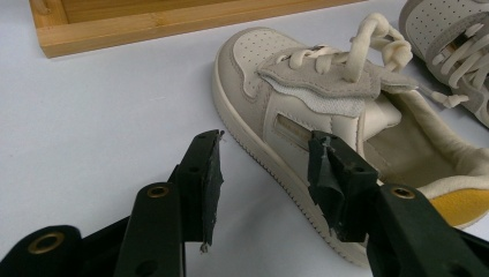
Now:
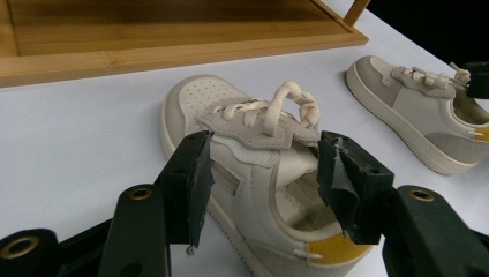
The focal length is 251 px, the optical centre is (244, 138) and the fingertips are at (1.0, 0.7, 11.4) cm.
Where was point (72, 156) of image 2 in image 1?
[127, 121]
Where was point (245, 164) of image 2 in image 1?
[323, 115]
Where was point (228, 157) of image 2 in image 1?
[300, 109]
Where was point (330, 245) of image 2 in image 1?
[441, 204]
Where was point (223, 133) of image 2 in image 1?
[292, 83]
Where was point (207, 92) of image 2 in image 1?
[263, 45]
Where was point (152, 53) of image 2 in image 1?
[198, 12]
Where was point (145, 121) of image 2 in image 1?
[197, 83]
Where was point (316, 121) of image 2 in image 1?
[407, 61]
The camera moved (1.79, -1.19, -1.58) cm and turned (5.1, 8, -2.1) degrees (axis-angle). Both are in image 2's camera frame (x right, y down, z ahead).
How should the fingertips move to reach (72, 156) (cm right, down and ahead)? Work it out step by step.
Match in image 1: (127, 121)
Lens distortion: small
Corrected for the turn = (127, 121) rotated by (-5.1, -8, 2.1) degrees = (82, 138)
Parallax in y = 138 - 156 = -18 px
Pixels from centre = 138 - 138 = 0 px
Depth = (focal length · move down - pixels from centre · move ahead) / parallax = (251 · (-1.19) - 0 · (-1.58)) / (-18) = (-298.69 - 0) / (-18) = -298.69 / (-18) = 16.6 cm
Right of the camera = (x - centre x) · depth / focal length = (72 - 244) · 16.6 / 251 = -11.4 cm
Down from the camera = (y - centre y) · depth / focal length = (156 - 138) · 16.6 / 251 = 1.2 cm
From the fingertips = (right, down, depth) - fingertips = (-11.4, 1.2, 16.6) - (1.0, 0.7, 11.4) = (-12.4, 0.5, 5.2) cm
Would closing now pinch that exact spot? no
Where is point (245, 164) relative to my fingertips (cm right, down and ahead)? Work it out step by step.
Match in image 1: (323, 115)
Lens distortion: small
Corrected for the turn = (323, 115) rotated by (-5.1, -8, 2.1) degrees = (286, 140)
Parallax in x = 286 - 245 = 41 px
Pixels from centre = 286 - 244 = 42 px
Depth = (focal length · move right - pixels from centre · move ahead) / parallax = (251 · 1.79 - 42 · (-1.58)) / 41 = (449.29 - (-66.36)) / 41 = 515.65 / 41 = 12.6 cm
Right of the camera = (x - centre x) · depth / focal length = (245 - 244) · 12.6 / 251 = 0.1 cm
Down from the camera = (y - centre y) · depth / focal length = (164 - 138) · 12.6 / 251 = 1.3 cm
From the fingertips = (right, down, depth) - fingertips = (0.1, 1.3, 12.6) - (1.0, 0.7, 11.4) = (-0.9, 0.6, 1.2) cm
Would closing now pinch that exact spot? maybe
